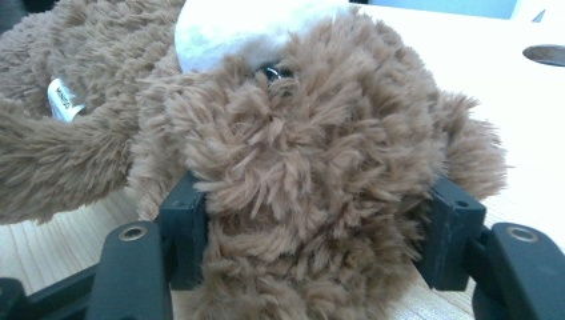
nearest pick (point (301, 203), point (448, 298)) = point (301, 203)
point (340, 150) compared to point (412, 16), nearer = point (340, 150)
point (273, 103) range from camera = 7.3 centimetres
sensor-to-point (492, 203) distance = 15.5 centimetres
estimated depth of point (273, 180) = 6.8 centimetres
